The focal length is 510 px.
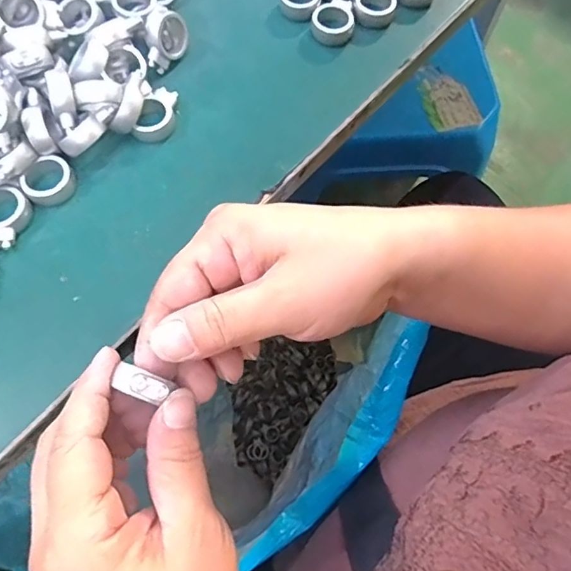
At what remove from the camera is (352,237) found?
0.195 m

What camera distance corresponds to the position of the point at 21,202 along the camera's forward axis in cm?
25.8

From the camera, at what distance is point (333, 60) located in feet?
1.007

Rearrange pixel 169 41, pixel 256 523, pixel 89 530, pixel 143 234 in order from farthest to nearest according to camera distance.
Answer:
pixel 256 523, pixel 169 41, pixel 143 234, pixel 89 530

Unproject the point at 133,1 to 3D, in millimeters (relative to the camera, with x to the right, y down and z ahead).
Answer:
(-90, -169, 298)

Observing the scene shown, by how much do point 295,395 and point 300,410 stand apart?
26mm

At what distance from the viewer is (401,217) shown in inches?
8.22

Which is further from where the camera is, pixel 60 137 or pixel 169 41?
pixel 169 41

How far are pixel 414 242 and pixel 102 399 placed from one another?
13.6 cm

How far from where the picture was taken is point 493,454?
0.710ft

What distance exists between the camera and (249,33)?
0.310m

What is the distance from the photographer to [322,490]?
31.5 cm

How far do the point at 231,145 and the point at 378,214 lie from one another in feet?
0.365

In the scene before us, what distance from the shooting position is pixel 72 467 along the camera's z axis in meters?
0.182

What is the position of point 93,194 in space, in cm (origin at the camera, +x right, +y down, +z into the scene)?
(-10.1, -4.8, 26.8)

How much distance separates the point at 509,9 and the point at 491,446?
51.04 inches

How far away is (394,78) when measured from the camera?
0.304m

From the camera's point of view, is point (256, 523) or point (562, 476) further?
point (256, 523)

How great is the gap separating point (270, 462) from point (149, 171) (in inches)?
25.54

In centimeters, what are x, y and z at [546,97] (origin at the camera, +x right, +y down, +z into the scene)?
(64.7, -46.6, 122.6)

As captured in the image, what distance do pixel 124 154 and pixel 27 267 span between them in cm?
7.8

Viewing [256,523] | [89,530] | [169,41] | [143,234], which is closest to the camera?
[89,530]

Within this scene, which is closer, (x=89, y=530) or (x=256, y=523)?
(x=89, y=530)
